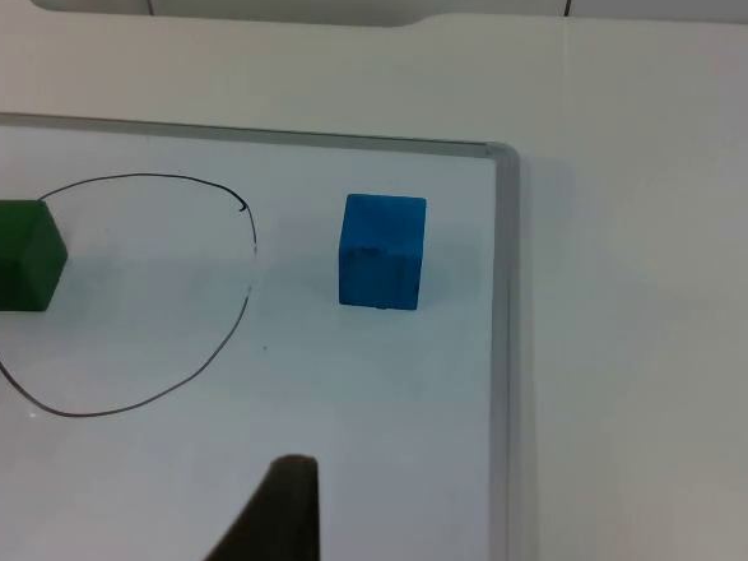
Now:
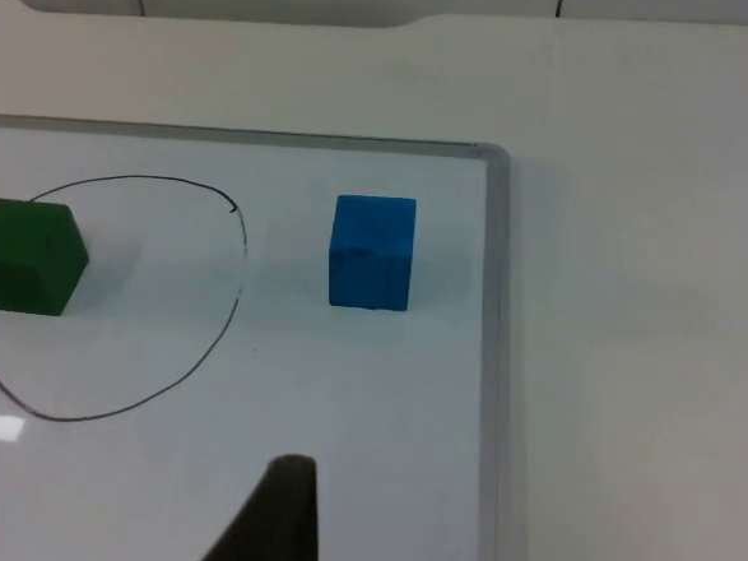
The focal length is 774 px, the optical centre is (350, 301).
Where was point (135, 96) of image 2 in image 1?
[143, 94]
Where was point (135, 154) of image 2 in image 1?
[144, 153]
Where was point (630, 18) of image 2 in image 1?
[638, 17]
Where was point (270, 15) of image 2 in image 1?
[278, 14]
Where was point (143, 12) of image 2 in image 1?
[151, 10]
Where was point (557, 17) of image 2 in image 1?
[565, 16]
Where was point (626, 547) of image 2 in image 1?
[638, 547]
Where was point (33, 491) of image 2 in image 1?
[43, 489]
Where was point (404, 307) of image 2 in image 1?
[414, 307]
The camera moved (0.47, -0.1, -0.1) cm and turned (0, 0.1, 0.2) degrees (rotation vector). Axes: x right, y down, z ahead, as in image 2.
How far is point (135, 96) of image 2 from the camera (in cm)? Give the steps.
Same point in image 1: (143, 94)
Lens distortion: small
With the camera's turn undone = (143, 94) rotated by (0, -0.1, -0.2) degrees = (141, 95)
Shift in x = 141 - 135 = 6 px, too small to triangulate
Depth: about 64.3 cm
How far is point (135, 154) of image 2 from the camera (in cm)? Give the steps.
Same point in image 1: (144, 153)
Lens distortion: small
With the camera's turn undone = (144, 153) rotated by (0, -0.1, -0.2) degrees = (142, 154)
Shift in x = 142 - 135 = 7 px, too small to triangulate
Depth: about 58.5 cm
